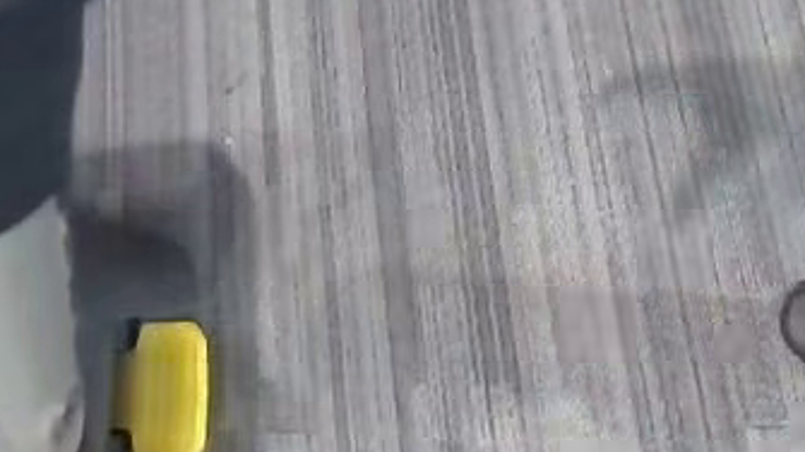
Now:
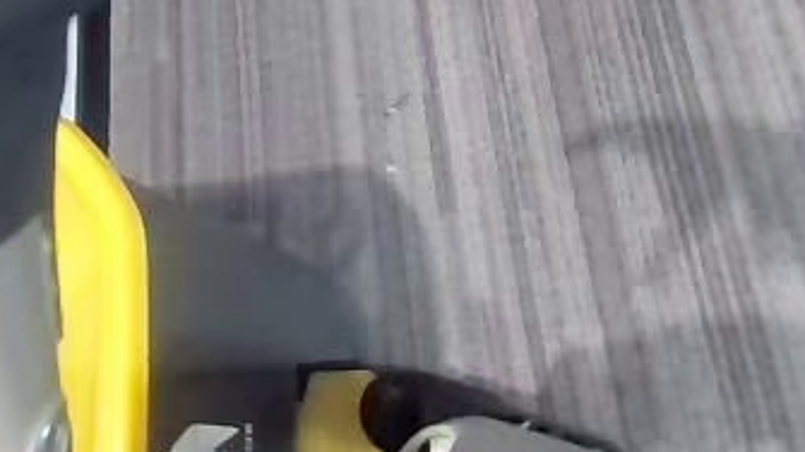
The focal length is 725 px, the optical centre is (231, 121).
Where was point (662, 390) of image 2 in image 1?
[423, 340]
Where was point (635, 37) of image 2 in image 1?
[434, 31]
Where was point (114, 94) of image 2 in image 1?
out of view
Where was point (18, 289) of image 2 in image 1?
on the gripper
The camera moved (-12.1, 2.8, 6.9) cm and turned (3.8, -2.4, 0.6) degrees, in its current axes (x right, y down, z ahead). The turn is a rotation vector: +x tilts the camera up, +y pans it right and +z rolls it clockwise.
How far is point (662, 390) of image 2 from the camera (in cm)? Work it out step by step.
In image 1: (423, 340)
Lens distortion: small
Without the rotation = (423, 340) rotated by (-3.8, 2.4, -0.6) degrees = (463, 394)
Shift in x = 463 − 662 = -199 px
Pixels from centre = 463 − 231 = 232 px
Depth = (focal length × move right − pixels from centre × move ahead) / shift = (725 × (-12.1) − 232 × 6.9) / (-199) = (-8772.5 − 1600.8) / (-199) = -10373.3 / (-199) = 52.1 cm
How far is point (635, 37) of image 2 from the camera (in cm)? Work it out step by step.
In image 1: (434, 31)
Lens distortion: small
Without the rotation = (434, 31) rotated by (-3.8, 2.4, -0.6) degrees = (465, 76)
Shift in x = 465 − 635 = -170 px
Pixels from centre = 465 − 231 = 234 px
Depth = (focal length × move right − pixels from centre × move ahead) / shift = (725 × (-12.1) − 234 × 6.9) / (-170) = (-8772.5 − 1614.6) / (-170) = -10387.1 / (-170) = 61.1 cm
